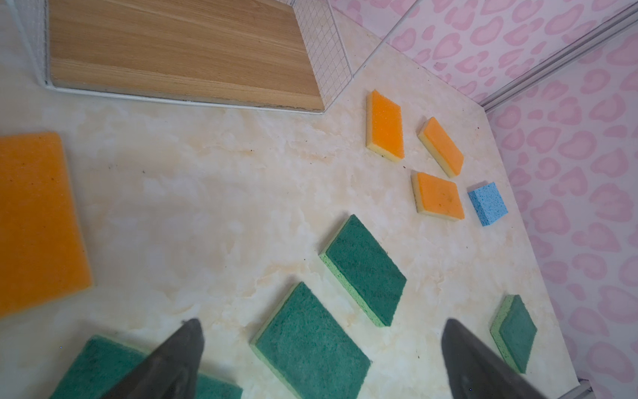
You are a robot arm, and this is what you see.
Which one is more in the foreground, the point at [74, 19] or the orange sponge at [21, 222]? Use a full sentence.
Looking at the point at [74, 19] and the orange sponge at [21, 222], the camera sits closer to the orange sponge at [21, 222].
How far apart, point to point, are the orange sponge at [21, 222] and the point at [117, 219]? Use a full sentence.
The orange sponge at [21, 222] and the point at [117, 219] are 5.3 cm apart.
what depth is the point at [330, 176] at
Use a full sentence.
The camera's distance to the point at [330, 176] comes out to 35.6 cm.
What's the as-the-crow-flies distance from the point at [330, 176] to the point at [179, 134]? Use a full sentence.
The point at [179, 134] lies at a distance from the point at [330, 176] of about 19.1 cm.
